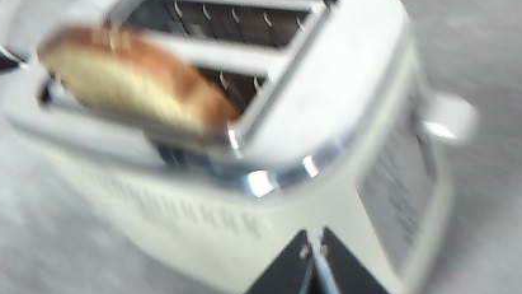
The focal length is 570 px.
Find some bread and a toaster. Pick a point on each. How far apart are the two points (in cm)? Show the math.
Bread: at (108, 65), depth ≈ 29.3 cm
Toaster: at (337, 140), depth ≈ 26.6 cm
Difference across the image ≈ 12.2 cm
Depth difference = 29.3 − 26.6 = 2.7 cm
Total distance = √(difference across the image² + depth difference²) = √(12.2² + 2.7²) = 12.5 cm
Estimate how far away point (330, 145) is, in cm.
26.5
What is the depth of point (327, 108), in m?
0.28
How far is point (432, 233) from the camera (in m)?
0.38
